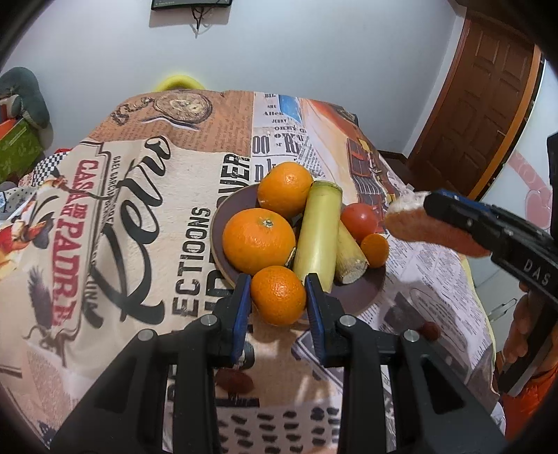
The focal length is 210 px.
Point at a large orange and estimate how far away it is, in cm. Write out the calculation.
Position in the image: (258, 240)
Edge pixels: (223, 251), (291, 228)
Apparent size = √((291 − 223)² + (251 − 228)²) = 72 px
Real size ≈ 6.0 cm
Depth = focal length × real size / apparent size = 210 × 6.0 / 72 = 17.5 cm
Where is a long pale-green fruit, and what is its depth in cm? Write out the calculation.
Position in the image: (316, 248)
Edge pixels: (300, 231), (337, 238)
Apparent size = √((337 − 300)² + (238 − 231)²) = 38 px
Real size ≈ 3.4 cm
Depth = focal length × real size / apparent size = 210 × 3.4 / 38 = 18.8 cm
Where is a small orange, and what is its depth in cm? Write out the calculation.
Position in the image: (278, 293)
Edge pixels: (256, 307), (301, 283)
Apparent size = √((301 − 256)² + (307 − 283)²) = 51 px
Real size ≈ 2.6 cm
Depth = focal length × real size / apparent size = 210 × 2.6 / 51 = 10.7 cm
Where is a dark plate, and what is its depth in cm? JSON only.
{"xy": [357, 295], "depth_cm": 19.3}
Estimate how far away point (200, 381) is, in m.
0.047
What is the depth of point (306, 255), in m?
0.176
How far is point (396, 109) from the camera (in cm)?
147.9
